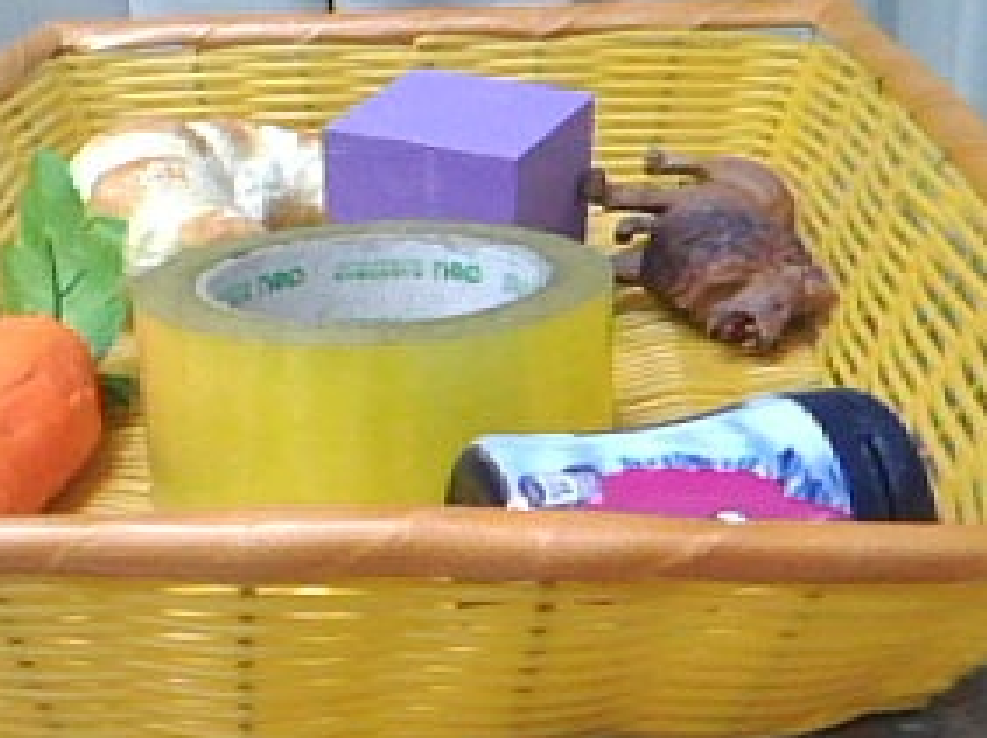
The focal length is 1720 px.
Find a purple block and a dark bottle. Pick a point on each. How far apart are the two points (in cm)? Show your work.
Purple block: pixel (460, 152), depth: about 46.5 cm
Dark bottle: pixel (705, 459), depth: about 29.9 cm
Gap in the image plane: about 9.3 cm
Depth gap = 46.5 - 29.9 = 16.6 cm
Distance = sqrt(gap in the image plane^2 + depth gap^2) = sqrt(9.3^2 + 16.6^2) = 19.0 cm
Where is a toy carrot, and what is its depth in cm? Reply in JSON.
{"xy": [5, 403], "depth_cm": 38.7}
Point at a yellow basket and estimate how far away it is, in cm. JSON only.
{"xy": [341, 624], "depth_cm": 26.3}
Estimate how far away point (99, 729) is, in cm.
28.9
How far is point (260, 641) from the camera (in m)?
0.27
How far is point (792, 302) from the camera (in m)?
0.47
